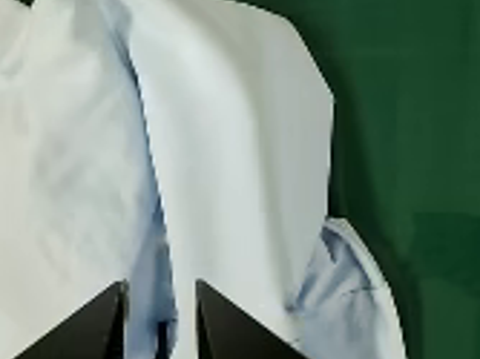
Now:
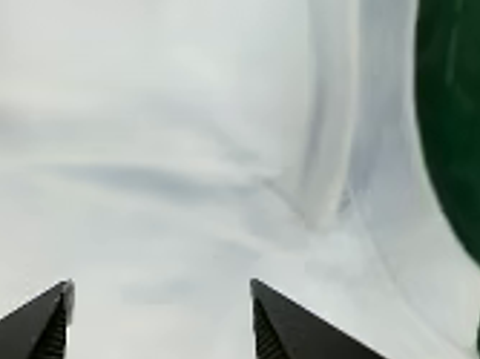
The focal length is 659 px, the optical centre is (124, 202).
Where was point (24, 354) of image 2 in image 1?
on the gripper
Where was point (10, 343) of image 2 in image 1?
on the gripper
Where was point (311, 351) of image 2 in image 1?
on the gripper
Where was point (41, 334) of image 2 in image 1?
on the gripper
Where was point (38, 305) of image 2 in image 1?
on the gripper
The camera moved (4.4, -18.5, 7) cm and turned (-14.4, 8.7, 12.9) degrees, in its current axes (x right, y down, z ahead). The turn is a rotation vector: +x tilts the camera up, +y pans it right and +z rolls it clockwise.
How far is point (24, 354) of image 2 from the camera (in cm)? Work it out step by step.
Same point in image 1: it moves with the camera, so can't triangulate
Estimated depth ≈ 12.5 cm
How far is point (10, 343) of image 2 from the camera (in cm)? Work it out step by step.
Same point in image 1: it moves with the camera, so can't triangulate
Estimated depth ≈ 12.8 cm
